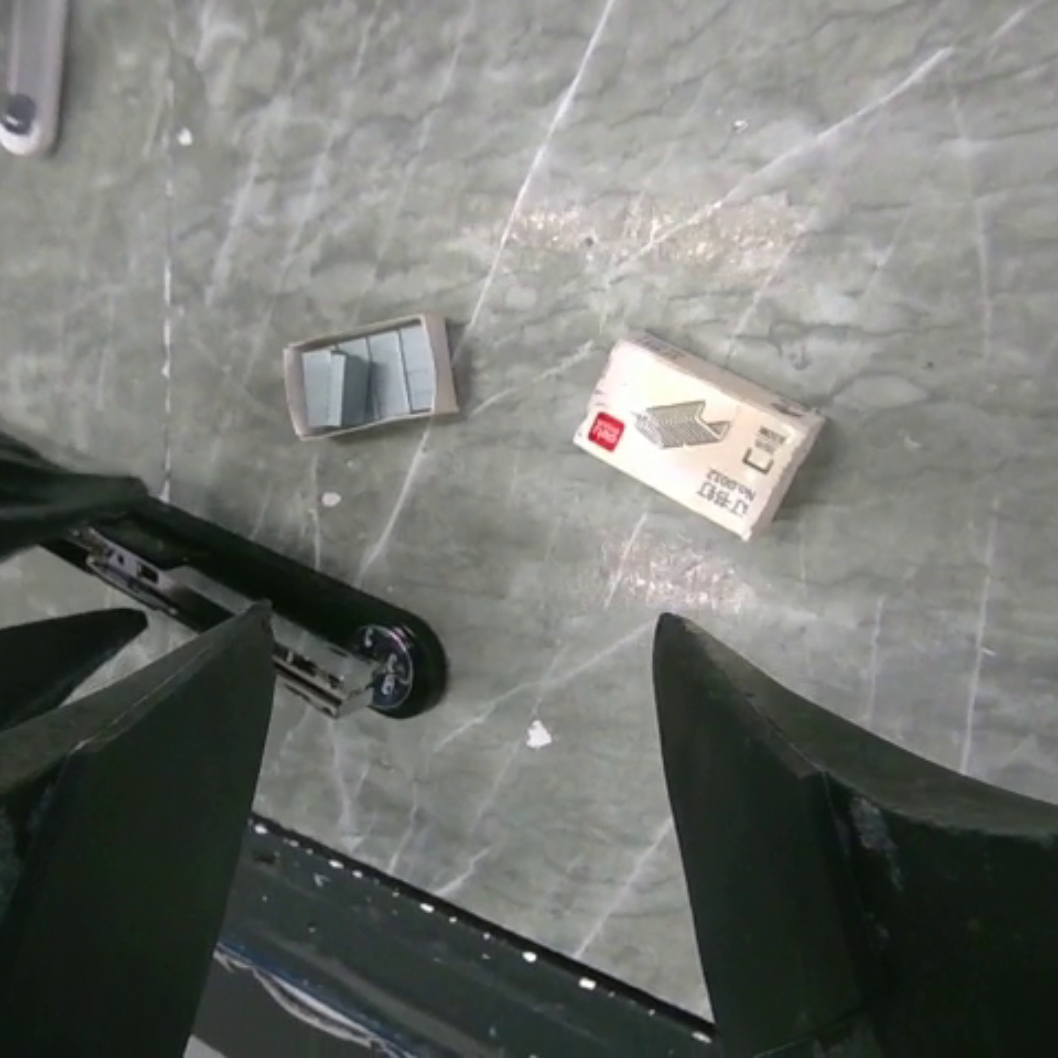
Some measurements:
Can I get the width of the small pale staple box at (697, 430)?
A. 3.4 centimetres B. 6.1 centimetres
A.
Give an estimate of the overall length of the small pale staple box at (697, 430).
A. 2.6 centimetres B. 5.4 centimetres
B.
